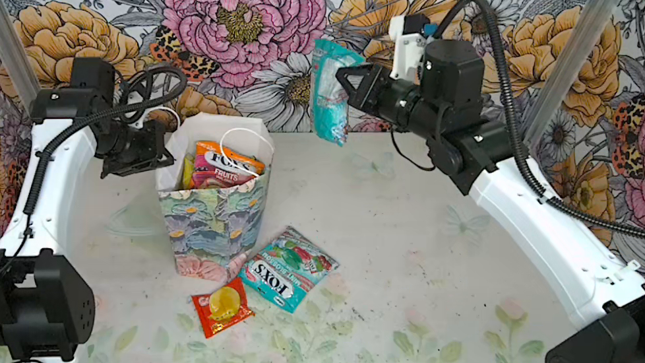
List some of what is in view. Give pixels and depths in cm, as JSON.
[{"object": "small red lemon sachet", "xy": [218, 310], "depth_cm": 93.9}, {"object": "green red Fox's packet", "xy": [286, 271], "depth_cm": 96.8}]
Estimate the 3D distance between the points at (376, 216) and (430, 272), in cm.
16.4
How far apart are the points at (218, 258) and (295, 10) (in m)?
0.52
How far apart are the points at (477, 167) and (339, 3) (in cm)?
58.3
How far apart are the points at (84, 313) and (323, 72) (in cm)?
48.7
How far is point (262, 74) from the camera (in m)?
1.14
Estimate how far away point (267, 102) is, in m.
1.20
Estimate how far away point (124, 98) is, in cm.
77.9
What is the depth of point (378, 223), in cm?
108.9
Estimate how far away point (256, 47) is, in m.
1.09
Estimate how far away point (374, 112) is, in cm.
68.7
